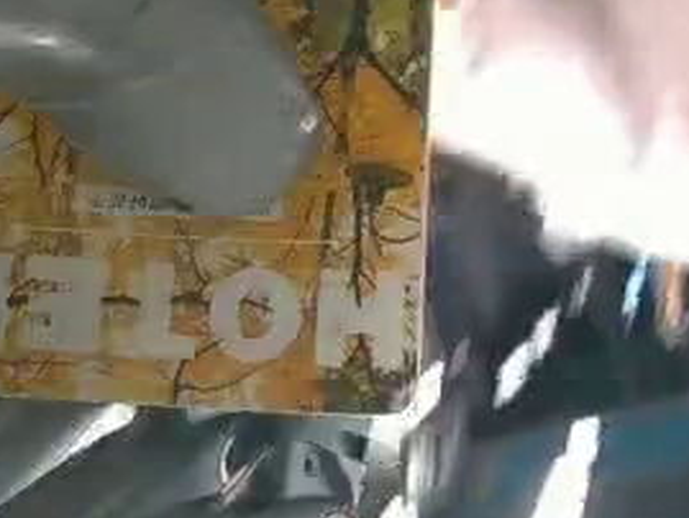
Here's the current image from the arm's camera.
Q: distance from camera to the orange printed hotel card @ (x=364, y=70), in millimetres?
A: 124
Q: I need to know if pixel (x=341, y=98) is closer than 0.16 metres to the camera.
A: yes
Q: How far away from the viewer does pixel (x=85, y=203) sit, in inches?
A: 4.7
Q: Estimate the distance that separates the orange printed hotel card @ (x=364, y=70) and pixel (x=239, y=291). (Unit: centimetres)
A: 2.8
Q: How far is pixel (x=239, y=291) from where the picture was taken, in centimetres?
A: 12.1
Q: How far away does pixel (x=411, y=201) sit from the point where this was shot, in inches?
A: 4.9
